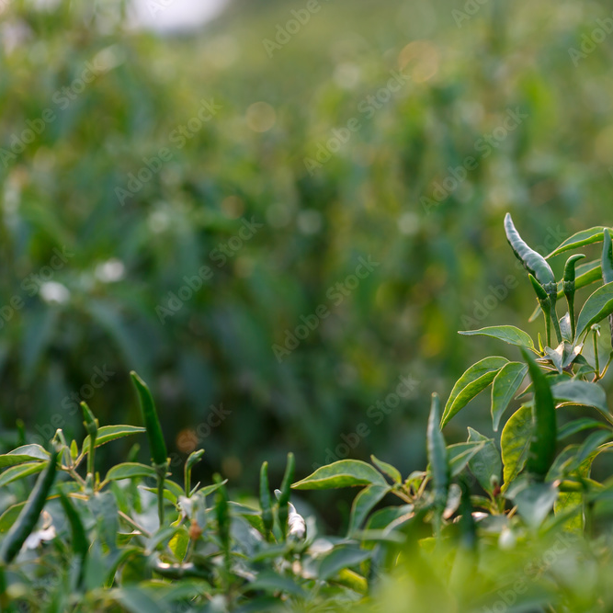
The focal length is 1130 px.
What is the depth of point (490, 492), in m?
0.54
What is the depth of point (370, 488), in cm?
53.3
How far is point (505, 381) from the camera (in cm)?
53.9
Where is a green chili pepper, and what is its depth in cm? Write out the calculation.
Pixel: (153, 440)
Endpoints: (134, 370), (164, 523)
Size in the image = √((164 - 134)² + (523 - 370)²) = 156 px
Real size ≈ 7.3 cm
Depth = focal length × real size / size in the image = 1130 × 7.3 / 156 = 52.9 cm
